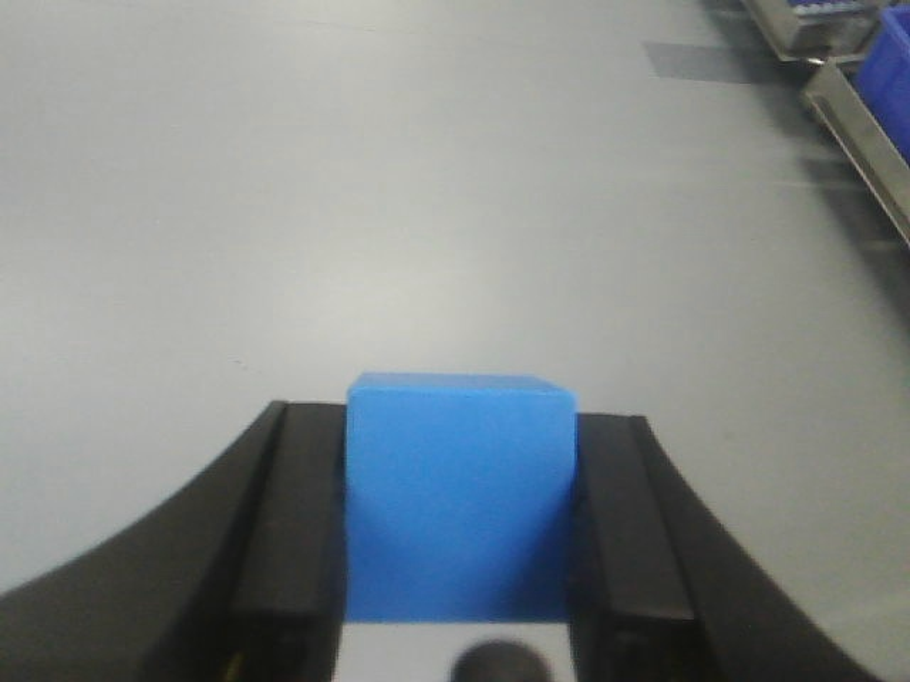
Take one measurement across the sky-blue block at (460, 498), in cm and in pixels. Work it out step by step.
True span ≈ 3.4 cm
Edges: (347, 497), (569, 500)
Span in the image = sqrt((569 - 347)^2 + (500 - 497)^2) = 222 px
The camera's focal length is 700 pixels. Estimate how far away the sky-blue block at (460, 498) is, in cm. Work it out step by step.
Distance from the camera = focal length * true span / span in the image = 700 * 3.4 / 222 = 10.7 cm
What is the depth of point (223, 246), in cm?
134.0
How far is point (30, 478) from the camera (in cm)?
105.4
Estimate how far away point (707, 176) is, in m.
1.599
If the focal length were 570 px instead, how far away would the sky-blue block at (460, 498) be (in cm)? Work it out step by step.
Distance from the camera = focal length * true span / span in the image = 570 * 3.4 / 222 = 8.7 cm
